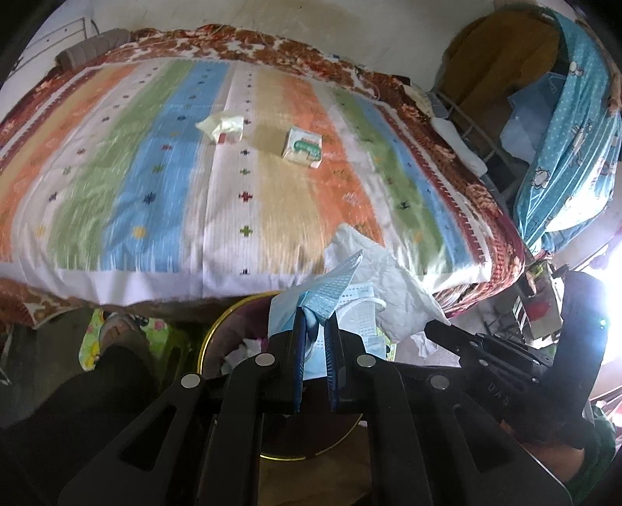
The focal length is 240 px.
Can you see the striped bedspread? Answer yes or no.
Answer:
yes
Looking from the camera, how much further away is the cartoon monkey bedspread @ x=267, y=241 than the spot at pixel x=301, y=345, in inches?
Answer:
not found
